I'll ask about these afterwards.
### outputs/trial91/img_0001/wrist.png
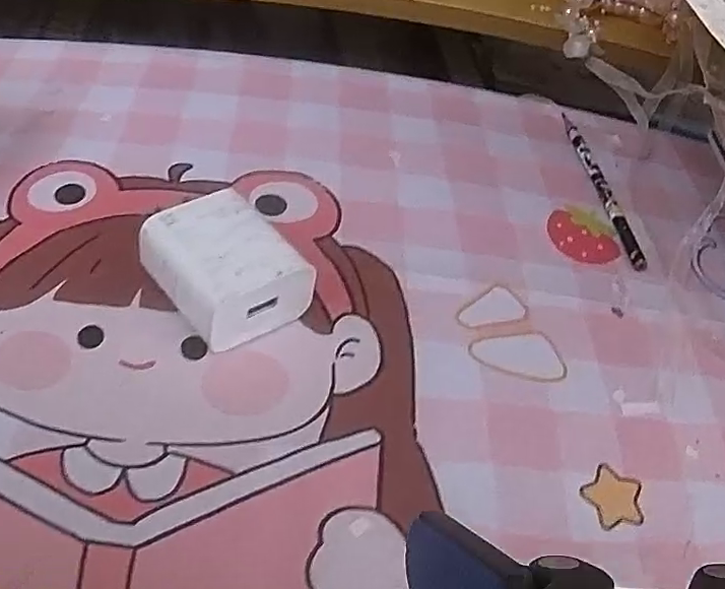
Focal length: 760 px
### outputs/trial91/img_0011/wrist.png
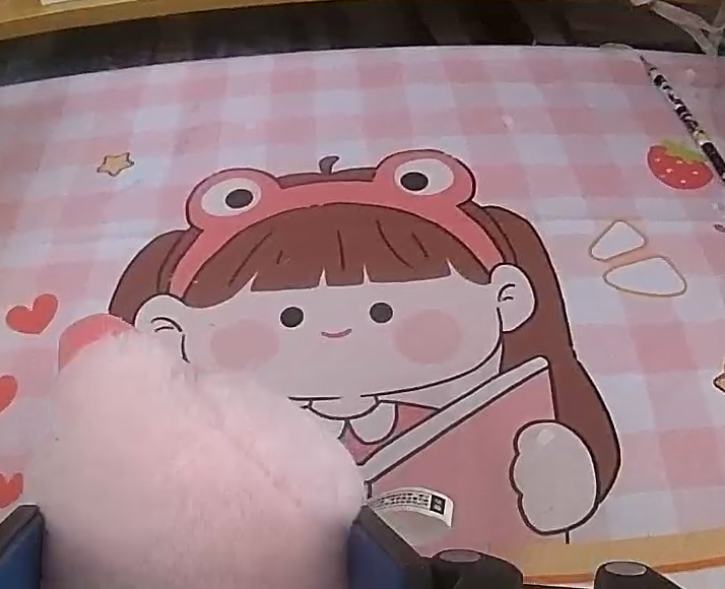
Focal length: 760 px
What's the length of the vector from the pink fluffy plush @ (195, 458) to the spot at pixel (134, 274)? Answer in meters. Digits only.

0.234

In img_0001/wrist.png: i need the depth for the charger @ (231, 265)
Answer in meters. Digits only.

0.254

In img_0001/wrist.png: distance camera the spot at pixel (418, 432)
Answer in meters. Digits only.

0.253

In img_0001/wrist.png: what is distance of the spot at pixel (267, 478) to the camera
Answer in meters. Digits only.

0.229

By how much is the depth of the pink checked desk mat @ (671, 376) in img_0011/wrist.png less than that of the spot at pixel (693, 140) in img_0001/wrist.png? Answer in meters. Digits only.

0.158

